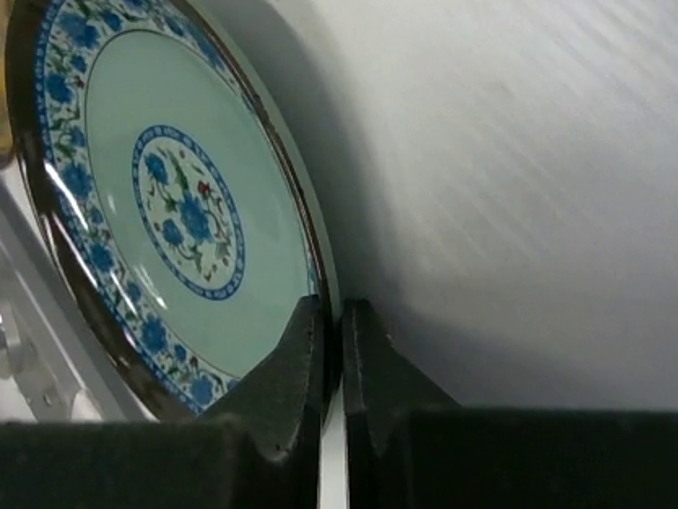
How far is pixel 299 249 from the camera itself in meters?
0.152

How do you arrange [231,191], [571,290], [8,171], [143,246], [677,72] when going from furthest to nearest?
1. [8,171]
2. [143,246]
3. [231,191]
4. [571,290]
5. [677,72]

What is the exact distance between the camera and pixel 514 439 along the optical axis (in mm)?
34

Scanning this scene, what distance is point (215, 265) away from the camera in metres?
0.185

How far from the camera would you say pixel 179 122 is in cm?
17.2

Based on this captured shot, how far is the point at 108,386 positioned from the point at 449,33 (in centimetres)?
24.9

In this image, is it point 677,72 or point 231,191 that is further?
point 231,191

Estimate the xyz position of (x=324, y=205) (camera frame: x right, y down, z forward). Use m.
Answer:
(-0.003, -0.011, 0.148)

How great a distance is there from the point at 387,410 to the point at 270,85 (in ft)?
0.297

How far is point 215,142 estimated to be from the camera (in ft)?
0.538

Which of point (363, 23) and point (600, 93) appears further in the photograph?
point (363, 23)

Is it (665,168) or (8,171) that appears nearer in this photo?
(665,168)

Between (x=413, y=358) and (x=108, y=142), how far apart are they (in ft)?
0.398

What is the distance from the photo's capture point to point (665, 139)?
9.1cm

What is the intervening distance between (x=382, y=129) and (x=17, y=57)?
0.132m

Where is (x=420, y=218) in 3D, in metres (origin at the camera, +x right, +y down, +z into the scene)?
(0.016, -0.007, 0.129)

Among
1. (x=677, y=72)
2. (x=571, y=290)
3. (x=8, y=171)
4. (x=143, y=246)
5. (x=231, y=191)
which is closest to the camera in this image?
(x=677, y=72)

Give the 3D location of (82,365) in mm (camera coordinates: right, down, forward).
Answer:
(-122, 52, 306)

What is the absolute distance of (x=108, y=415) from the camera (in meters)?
0.296

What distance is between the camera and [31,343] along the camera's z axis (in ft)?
1.089

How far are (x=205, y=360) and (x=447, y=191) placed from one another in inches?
4.46

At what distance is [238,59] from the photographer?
12.8cm

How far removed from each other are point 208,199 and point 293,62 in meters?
0.051
